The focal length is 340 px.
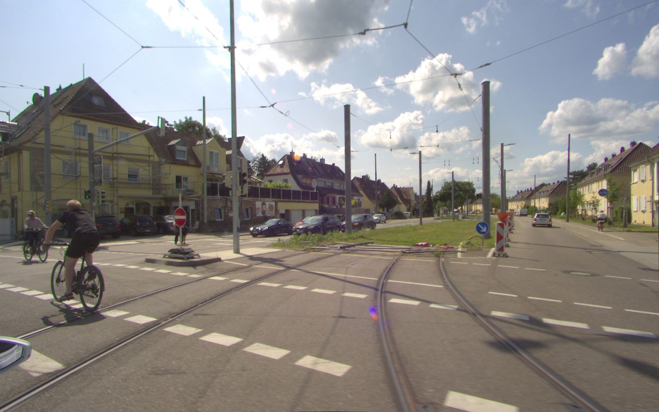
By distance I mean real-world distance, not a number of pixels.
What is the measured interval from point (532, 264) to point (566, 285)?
10.2ft

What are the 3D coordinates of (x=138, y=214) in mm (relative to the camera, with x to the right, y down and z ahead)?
(-17007, 146, 29973)

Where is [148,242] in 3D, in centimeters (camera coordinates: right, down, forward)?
(-1080, 175, 2008)

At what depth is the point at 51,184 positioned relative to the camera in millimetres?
24253

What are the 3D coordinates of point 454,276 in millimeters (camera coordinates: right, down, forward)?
(3108, 1549, 8420)

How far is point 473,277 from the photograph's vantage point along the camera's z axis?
27.6 ft

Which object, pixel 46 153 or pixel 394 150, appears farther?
pixel 46 153

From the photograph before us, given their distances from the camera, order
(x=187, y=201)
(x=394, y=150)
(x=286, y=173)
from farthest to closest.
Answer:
(x=286, y=173), (x=187, y=201), (x=394, y=150)

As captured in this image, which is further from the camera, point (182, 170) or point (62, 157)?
point (182, 170)

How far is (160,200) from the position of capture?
1236 inches

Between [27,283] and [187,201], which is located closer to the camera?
[27,283]

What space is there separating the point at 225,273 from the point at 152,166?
26599mm

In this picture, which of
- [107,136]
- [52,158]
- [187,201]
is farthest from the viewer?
[187,201]

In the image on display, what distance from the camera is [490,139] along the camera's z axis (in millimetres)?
19078

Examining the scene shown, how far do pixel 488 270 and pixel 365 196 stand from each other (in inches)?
2664

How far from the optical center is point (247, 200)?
111 ft

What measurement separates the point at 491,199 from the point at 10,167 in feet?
113

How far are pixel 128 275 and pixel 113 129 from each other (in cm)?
2493

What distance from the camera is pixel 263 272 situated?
29.2 ft

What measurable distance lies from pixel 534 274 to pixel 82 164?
3042 cm

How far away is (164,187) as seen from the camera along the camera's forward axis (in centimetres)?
3112

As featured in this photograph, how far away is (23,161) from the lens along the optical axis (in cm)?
2351

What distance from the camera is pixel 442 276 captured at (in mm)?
8589
